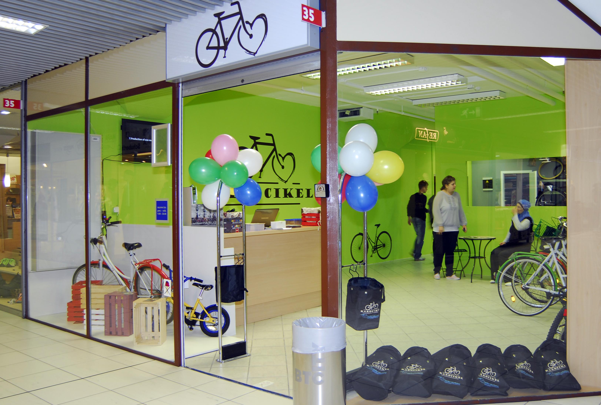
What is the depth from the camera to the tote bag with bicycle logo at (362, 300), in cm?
335.5
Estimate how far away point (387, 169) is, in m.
3.357
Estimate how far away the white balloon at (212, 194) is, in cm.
436.3
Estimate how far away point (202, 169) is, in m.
4.125
